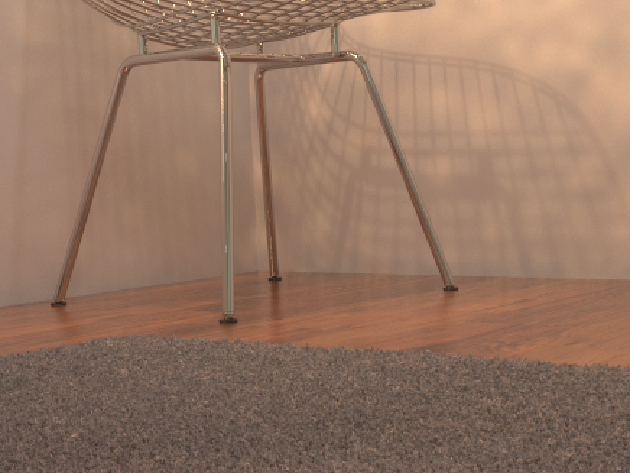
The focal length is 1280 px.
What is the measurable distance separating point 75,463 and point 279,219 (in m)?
1.73

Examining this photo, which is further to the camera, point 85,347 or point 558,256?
point 558,256

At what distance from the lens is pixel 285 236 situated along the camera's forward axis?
254 cm

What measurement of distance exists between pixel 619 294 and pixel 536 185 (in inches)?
14.1

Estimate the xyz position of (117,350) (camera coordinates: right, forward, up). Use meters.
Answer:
(-0.21, 1.36, -0.12)

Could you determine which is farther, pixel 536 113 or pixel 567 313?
pixel 536 113

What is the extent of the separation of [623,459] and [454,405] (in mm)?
209

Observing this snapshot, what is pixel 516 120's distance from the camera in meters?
2.20

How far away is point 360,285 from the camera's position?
2186mm

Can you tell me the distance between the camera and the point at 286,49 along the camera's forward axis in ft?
8.21

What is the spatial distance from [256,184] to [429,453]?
70.4 inches

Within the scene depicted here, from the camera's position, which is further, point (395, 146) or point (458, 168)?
point (458, 168)

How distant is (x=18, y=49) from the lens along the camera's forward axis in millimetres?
2131

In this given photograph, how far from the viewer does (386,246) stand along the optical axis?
2.39m

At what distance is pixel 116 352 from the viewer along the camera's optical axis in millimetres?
1354

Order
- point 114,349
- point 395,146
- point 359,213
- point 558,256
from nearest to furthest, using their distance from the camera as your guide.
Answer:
point 114,349, point 395,146, point 558,256, point 359,213

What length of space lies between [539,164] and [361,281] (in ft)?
1.23

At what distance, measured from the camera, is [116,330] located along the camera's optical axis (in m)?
1.71

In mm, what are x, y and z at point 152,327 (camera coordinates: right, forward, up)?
(-217, 1728, -123)

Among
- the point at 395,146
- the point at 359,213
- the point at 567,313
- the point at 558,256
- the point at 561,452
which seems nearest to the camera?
the point at 561,452

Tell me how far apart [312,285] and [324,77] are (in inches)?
17.7

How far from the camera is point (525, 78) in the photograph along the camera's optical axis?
7.15ft

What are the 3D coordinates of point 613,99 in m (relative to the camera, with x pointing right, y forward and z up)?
(0.49, 2.08, 0.23)
